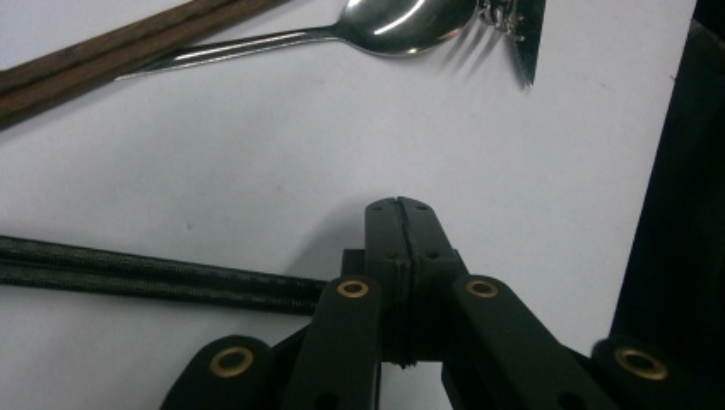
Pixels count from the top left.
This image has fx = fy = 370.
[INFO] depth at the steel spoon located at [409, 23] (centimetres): 13.2
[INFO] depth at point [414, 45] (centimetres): 13.4
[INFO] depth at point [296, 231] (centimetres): 11.0
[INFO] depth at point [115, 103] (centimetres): 11.0
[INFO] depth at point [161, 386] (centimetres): 9.0
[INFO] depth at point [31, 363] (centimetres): 8.5
